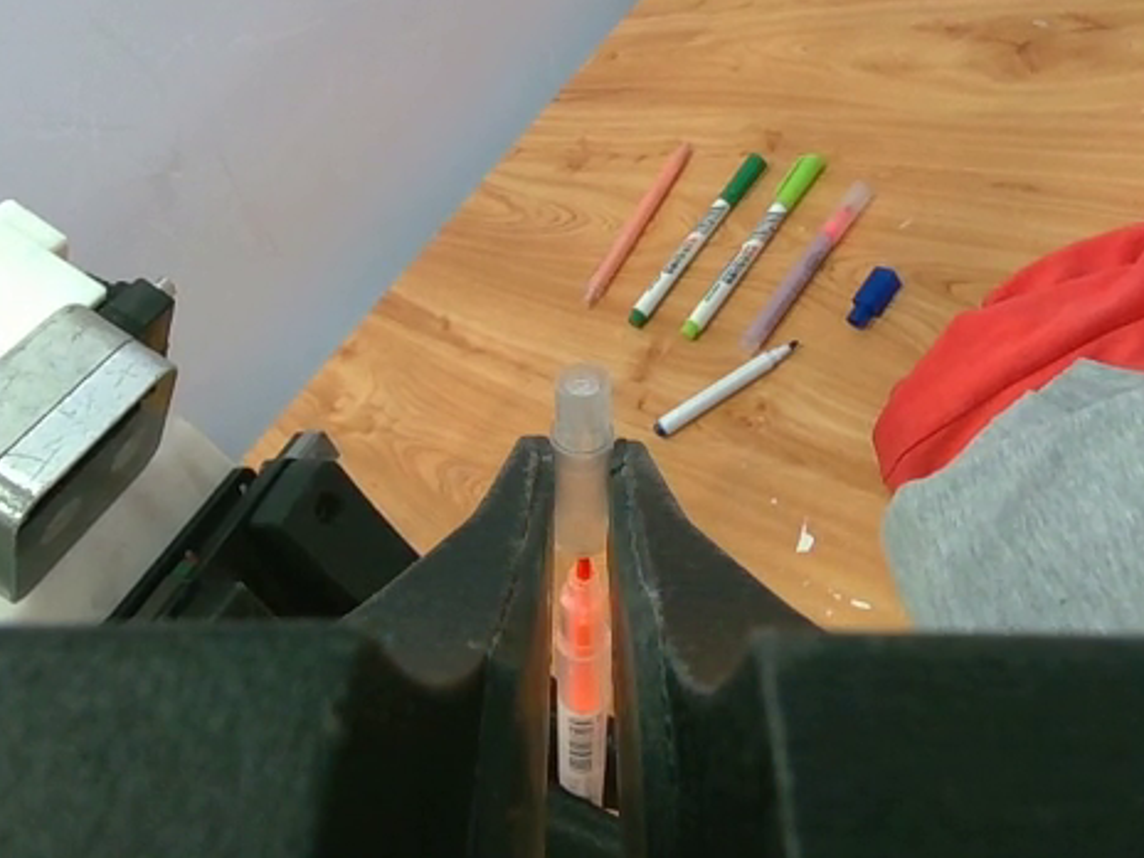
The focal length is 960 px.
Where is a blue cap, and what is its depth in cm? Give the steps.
Pixel: (876, 292)
Edge pixels: (853, 327), (891, 270)
Size in the image = √((891 - 853)² + (327 - 270)²) = 69 px
Real size ≈ 3.5 cm
Distance = focal length × real size / size in the image = 960 × 3.5 / 69 = 48.7 cm
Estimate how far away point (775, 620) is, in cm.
8.1
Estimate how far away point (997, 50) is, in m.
0.566
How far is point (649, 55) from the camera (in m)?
0.818
